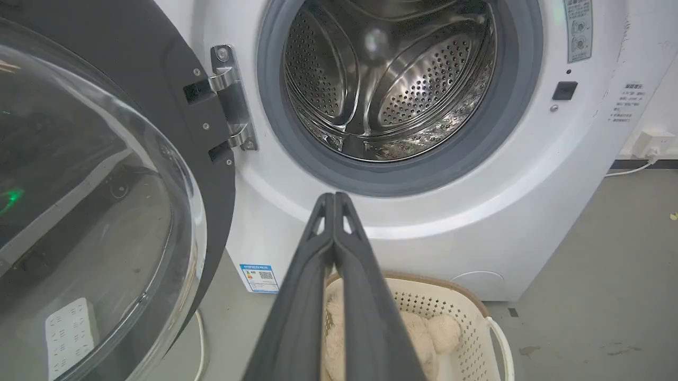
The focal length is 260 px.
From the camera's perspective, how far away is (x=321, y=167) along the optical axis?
0.396 meters

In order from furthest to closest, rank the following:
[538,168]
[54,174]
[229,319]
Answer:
[229,319] → [538,168] → [54,174]

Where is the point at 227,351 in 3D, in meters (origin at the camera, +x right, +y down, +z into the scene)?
(-0.221, 0.352, 0.532)

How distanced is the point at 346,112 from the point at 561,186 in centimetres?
33.4

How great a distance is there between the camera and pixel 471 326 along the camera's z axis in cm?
43.7

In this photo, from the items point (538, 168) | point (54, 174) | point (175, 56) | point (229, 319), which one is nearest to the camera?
point (54, 174)

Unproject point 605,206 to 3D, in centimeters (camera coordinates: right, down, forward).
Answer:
(85.6, 7.3, 76.6)

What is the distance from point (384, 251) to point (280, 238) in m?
0.191

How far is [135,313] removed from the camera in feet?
0.860

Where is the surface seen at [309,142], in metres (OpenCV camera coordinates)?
(-0.039, -0.065, 0.407)

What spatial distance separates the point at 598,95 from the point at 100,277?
572mm

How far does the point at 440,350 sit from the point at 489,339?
8.6cm

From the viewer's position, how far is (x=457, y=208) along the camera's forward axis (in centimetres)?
41.5

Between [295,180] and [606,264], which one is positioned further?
[606,264]

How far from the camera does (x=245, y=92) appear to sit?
334mm

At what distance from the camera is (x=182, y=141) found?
26.6 cm

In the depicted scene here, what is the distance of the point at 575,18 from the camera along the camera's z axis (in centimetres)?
25.1

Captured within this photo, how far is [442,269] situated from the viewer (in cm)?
48.5

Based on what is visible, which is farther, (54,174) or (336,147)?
(336,147)

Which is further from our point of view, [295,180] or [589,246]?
[589,246]

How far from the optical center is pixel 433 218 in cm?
43.2

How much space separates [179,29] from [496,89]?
0.389 meters

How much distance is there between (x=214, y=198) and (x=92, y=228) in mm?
119
